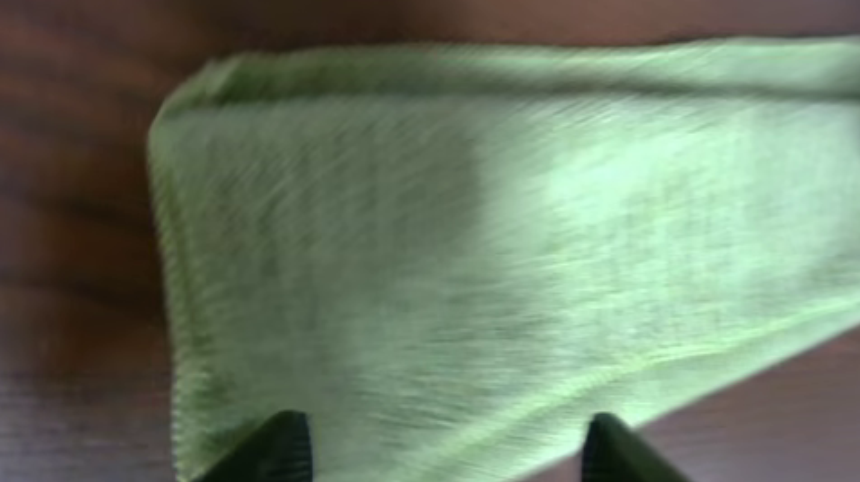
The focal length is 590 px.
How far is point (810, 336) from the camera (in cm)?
25.2
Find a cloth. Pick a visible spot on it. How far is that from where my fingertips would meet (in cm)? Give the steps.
Where the fingertips would meet: at (435, 442), depth ~ 9.5 cm
Cloth: at (503, 241), depth ~ 16.5 cm
Ahead = object depth - fingertip depth = 16.5 - 9.5 = 7.0 cm
Right of the fingertips ~ 1.8 cm
Down from the fingertips ~ -3.2 cm
Distance = sqrt(ahead**2 + right**2 + down**2) = sqrt(7.0**2 + 1.8**2 + (-3.2)**2) = 7.9 cm
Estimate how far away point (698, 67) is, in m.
0.211
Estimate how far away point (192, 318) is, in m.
0.126
